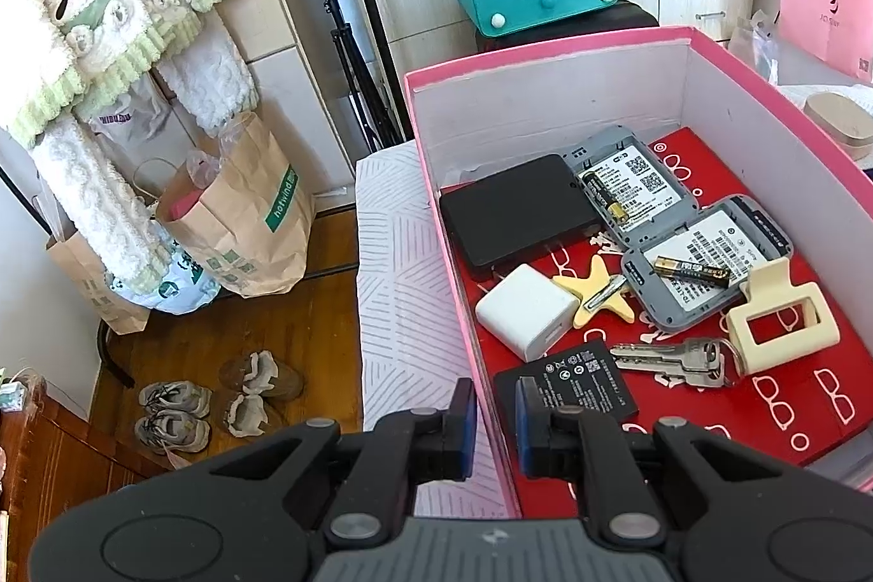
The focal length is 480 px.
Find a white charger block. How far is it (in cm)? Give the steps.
Location: (526, 311)
Edge pixels: (498, 285), (559, 338)
Apparent size = sqrt((559 - 498)^2 + (338 - 285)^2) = 81 px
Physical size: about 4.4 cm
Distance from the camera = focal length * physical size / apparent size = 480 * 4.4 / 81 = 26.1 cm
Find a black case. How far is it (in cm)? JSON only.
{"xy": [526, 211], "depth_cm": 29.2}
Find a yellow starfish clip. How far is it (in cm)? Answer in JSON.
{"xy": [587, 288], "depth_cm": 26.2}
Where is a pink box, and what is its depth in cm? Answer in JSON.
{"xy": [484, 113], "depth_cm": 29.9}
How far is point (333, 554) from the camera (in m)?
0.053
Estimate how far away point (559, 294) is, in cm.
25.1
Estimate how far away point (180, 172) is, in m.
0.873
